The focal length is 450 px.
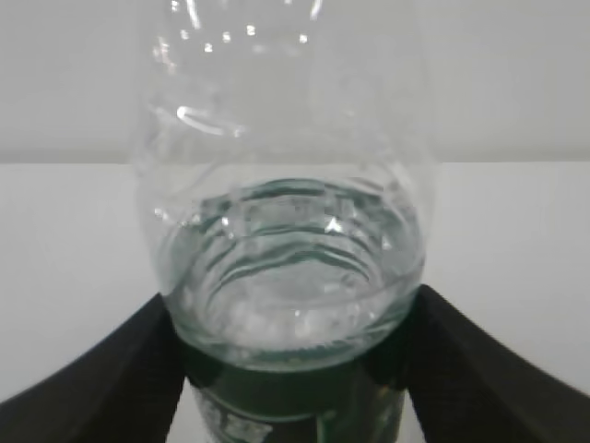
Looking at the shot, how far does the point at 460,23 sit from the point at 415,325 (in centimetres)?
22.9

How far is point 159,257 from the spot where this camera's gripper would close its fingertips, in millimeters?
150

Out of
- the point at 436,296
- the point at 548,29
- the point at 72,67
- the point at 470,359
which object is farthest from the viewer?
the point at 72,67

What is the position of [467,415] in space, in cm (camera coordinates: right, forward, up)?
(3.0, 7.9, -3.7)

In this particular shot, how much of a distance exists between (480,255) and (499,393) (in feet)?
0.541

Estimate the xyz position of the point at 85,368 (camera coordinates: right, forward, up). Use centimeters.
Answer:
(-3.7, 8.0, -2.9)

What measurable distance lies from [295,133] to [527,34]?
15.5 centimetres

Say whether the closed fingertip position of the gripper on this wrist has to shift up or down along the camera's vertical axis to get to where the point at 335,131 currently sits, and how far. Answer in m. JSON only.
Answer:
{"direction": "up", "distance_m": 0.076}

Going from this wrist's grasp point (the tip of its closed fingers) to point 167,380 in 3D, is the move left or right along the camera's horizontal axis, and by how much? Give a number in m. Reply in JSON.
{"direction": "left", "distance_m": 0.028}

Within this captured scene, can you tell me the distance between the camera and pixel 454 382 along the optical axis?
85mm

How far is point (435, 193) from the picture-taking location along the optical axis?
0.274 meters

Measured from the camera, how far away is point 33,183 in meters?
0.352

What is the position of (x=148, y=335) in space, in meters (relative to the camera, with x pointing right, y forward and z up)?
(-0.030, 0.091, -0.026)

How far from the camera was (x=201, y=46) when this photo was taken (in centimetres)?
30.0

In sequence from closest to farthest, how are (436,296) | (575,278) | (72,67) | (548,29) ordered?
1. (436,296)
2. (575,278)
3. (548,29)
4. (72,67)

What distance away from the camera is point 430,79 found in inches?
11.71

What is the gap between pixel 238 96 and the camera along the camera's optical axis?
0.315 metres

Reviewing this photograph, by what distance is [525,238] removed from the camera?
231 millimetres

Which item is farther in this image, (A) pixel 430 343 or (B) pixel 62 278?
(B) pixel 62 278

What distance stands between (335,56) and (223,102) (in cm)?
8.7

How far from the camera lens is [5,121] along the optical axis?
0.388 m

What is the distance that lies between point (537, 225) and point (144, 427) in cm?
21.8

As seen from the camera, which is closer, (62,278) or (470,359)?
(470,359)

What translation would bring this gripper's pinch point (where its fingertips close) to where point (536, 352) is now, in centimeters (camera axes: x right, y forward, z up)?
(9.2, 5.2, -3.1)

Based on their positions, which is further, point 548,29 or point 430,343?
point 548,29

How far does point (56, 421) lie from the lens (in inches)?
2.51

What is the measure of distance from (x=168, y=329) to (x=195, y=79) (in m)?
0.247
